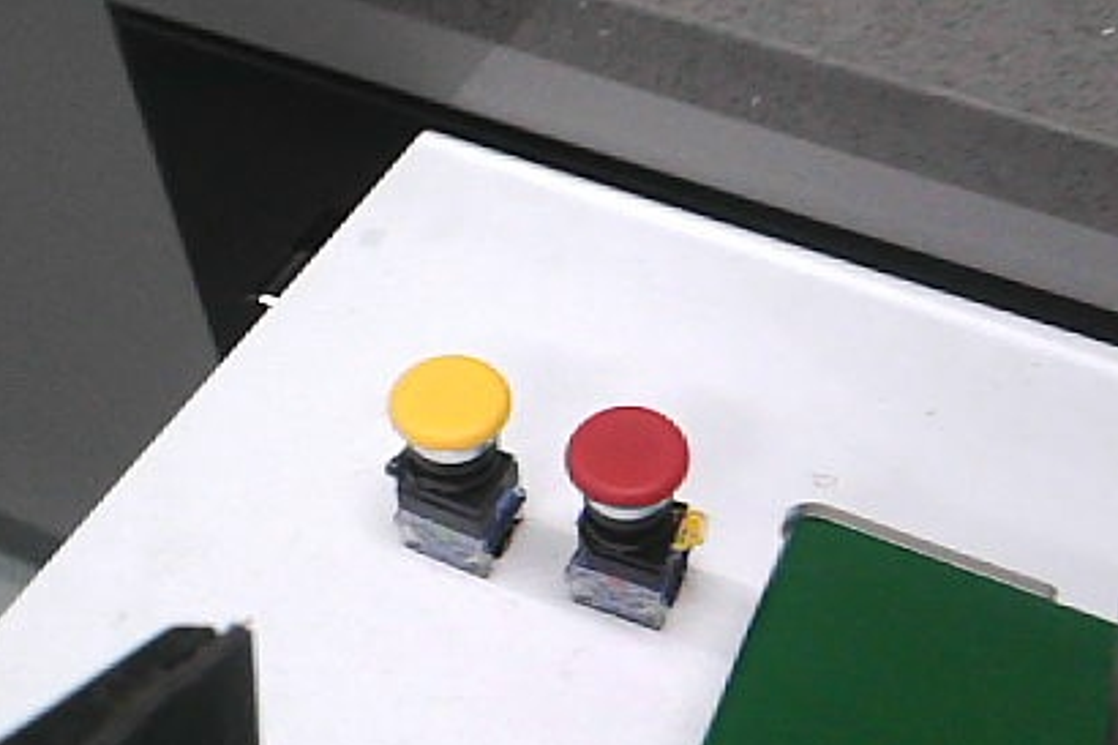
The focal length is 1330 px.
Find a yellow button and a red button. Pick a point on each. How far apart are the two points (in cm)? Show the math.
Yellow button: pixel (448, 399), depth ≈ 41.6 cm
Red button: pixel (623, 454), depth ≈ 40.5 cm
Difference across the image ≈ 5.7 cm
Depth difference = 41.6 - 40.5 = 1.1 cm
Total distance = √(difference across the image² + depth difference²) = √(5.7² + 1.1²) = 5.8 cm
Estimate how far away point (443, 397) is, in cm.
41.7
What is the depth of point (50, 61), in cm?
71.2
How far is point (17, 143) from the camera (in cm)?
78.0
